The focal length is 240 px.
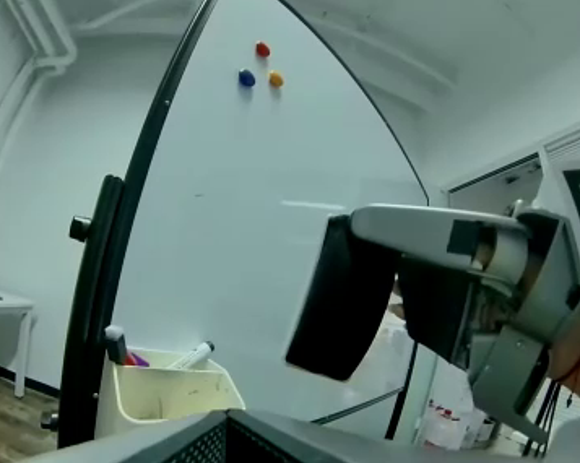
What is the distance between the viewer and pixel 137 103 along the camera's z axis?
1710 mm

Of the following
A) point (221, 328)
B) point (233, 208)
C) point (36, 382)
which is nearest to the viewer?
point (221, 328)

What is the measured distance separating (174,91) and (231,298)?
27.0 cm

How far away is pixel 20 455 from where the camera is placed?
394 millimetres

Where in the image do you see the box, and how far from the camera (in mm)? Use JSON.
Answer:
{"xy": [164, 385], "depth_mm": 172}

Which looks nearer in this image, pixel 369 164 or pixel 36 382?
pixel 369 164

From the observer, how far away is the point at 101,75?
164.6 centimetres

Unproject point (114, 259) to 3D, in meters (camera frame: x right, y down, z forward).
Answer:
(-0.165, 0.020, 0.195)

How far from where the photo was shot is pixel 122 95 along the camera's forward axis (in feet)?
5.50

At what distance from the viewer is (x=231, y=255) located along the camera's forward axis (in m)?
0.30

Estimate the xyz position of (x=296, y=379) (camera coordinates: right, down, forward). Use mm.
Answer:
(23, 254, 385)

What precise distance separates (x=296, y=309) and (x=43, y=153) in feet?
7.30

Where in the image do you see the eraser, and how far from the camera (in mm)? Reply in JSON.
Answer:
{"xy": [341, 298], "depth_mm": 164}

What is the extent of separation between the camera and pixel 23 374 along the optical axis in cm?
87.0

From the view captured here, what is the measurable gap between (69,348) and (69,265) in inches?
67.91

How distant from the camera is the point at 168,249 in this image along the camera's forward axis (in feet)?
0.80

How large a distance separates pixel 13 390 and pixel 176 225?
2.18m

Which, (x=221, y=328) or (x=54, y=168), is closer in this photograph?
(x=221, y=328)

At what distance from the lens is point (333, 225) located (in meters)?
0.18
